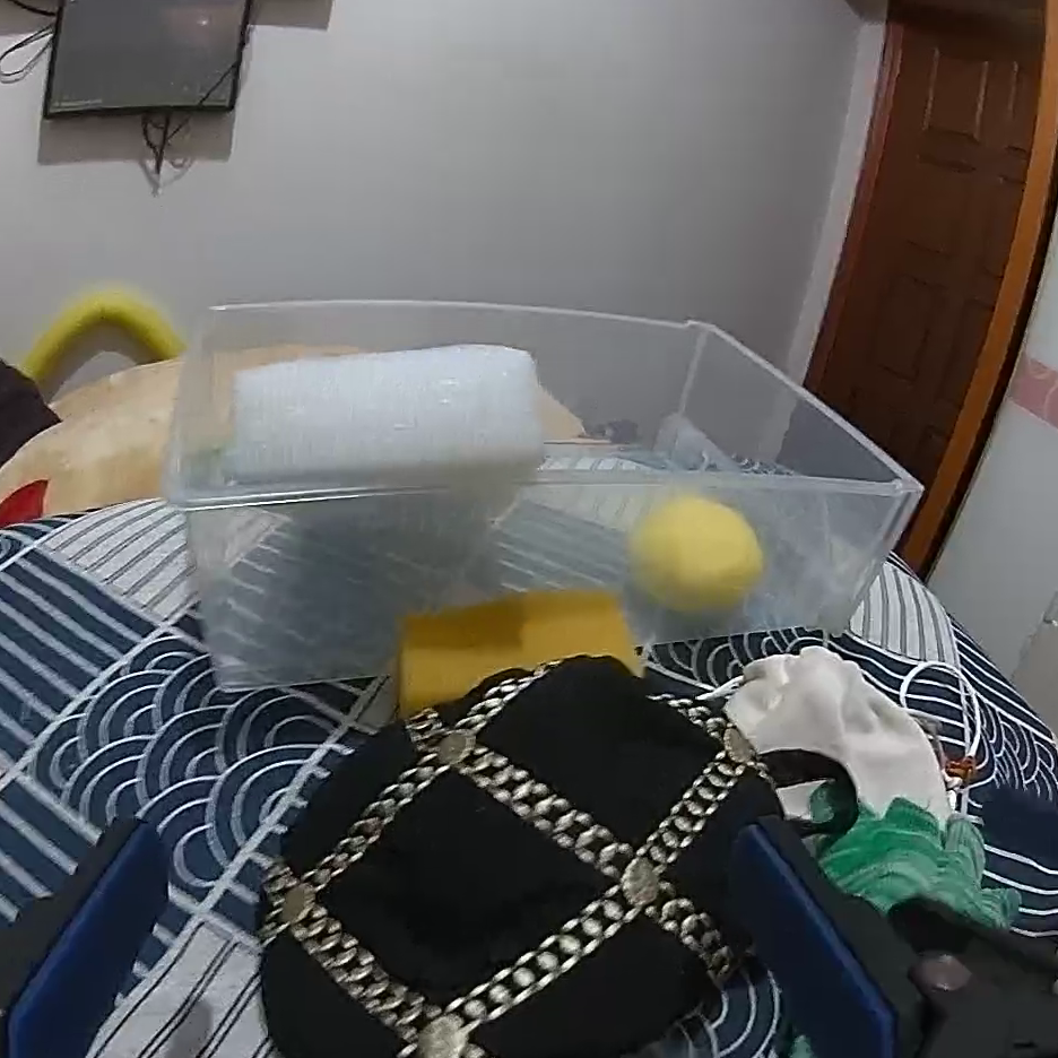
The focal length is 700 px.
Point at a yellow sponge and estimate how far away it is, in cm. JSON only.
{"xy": [516, 633], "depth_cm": 19.3}
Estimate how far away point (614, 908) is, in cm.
11.9
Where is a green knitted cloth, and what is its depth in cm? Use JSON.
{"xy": [901, 859], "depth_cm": 13.7}
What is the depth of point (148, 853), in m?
0.096
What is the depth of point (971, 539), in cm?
108.7
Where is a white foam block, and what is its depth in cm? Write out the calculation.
Pixel: (386, 412)
Endpoints: (225, 434), (540, 409)
Size in pixels = √((540 - 225)² + (434 - 409)²) = 316 px
Actual size ≈ 7.8 cm
Distance from the camera = focal length × actual size / size in pixels = 700 × 7.8 / 316 = 17.3 cm
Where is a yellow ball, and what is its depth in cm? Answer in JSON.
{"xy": [696, 552], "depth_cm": 21.1}
